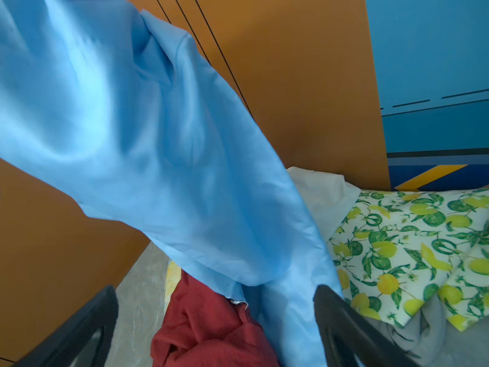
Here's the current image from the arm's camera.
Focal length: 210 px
How far is the fingertip position from the red cloth seen at column 208, row 334, in mm?
Answer:
211
Would you say the pastel floral cloth seen at column 414, row 245 is less than 600mm from the gripper's fingertips?
Answer:
Yes
